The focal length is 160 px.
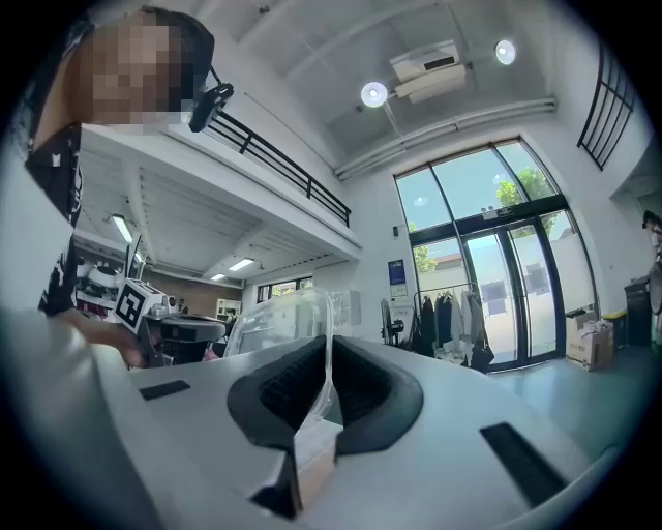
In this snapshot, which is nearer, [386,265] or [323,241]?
[323,241]

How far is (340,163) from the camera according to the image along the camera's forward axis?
404.6 cm

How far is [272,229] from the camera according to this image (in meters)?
2.630

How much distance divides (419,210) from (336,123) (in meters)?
3.195

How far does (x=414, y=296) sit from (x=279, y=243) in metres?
2.848

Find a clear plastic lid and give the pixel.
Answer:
[276,310]

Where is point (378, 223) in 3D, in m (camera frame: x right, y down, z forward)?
(1.083, -0.895, 3.395)

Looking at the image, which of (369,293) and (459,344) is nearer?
(459,344)

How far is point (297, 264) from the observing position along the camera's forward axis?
183.09 inches

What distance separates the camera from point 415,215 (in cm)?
313.1

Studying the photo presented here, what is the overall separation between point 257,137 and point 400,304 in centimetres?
372.4

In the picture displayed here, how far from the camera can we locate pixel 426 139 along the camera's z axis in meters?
2.707

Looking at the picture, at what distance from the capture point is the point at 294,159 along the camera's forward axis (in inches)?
112.44

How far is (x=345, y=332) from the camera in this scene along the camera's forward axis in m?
2.776

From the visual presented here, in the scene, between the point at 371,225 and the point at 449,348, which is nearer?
the point at 449,348

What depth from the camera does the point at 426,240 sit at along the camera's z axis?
2.863m

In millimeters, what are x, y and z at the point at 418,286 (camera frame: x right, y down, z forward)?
(1664, 446, 2705)

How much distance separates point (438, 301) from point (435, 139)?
12.256ft
